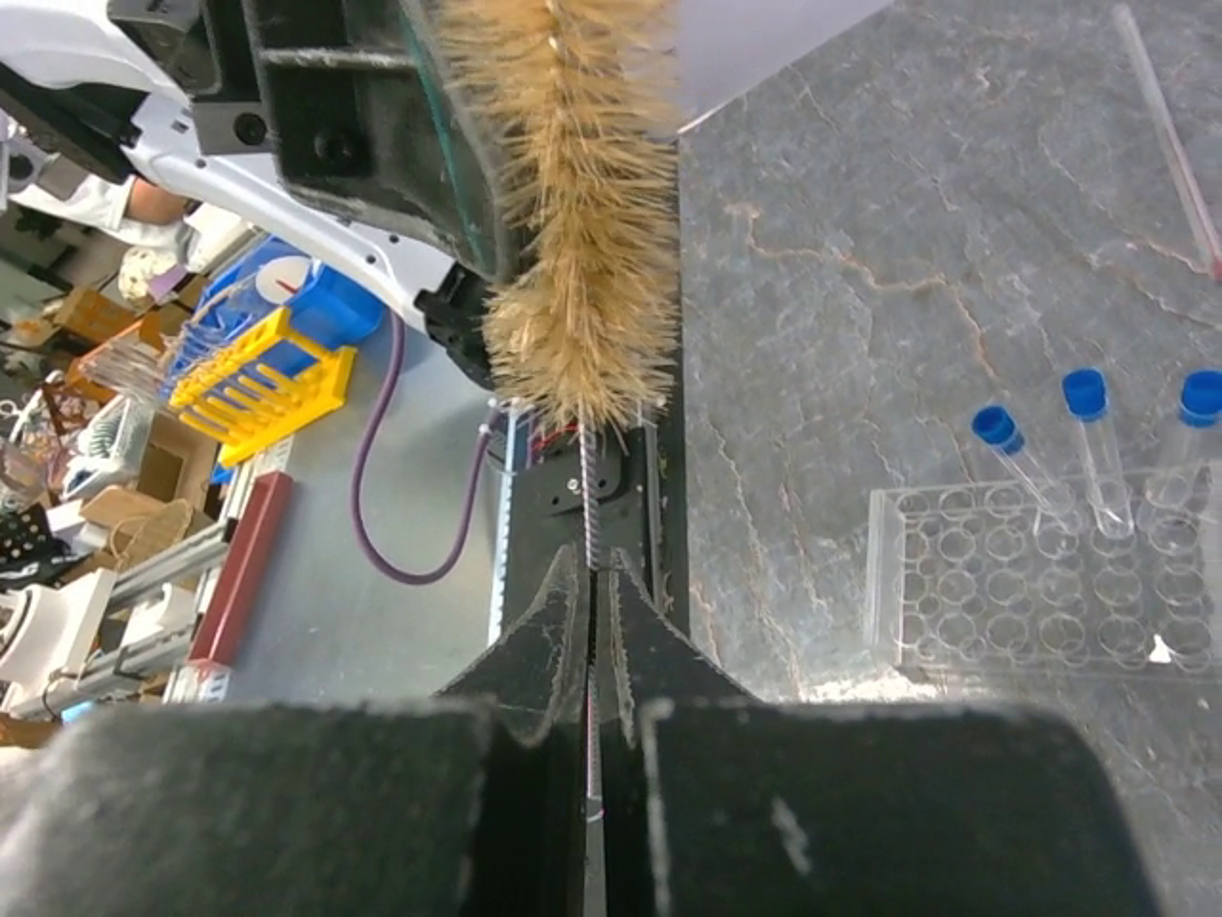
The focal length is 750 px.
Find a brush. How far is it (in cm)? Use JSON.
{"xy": [566, 77], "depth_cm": 9.4}
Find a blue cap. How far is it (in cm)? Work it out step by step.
Pixel: (1083, 386)
Edges: (1079, 369), (1092, 419)
Apparent span = √((1092 − 1079)² + (419 − 369)²) = 52 px
Actual span ≈ 1.8 cm
Distance from the camera = focal length × actual span / apparent span = 750 × 1.8 / 52 = 26.0 cm
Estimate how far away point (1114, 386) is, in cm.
33.9
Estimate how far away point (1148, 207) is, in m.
0.367
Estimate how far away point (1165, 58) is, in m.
0.397
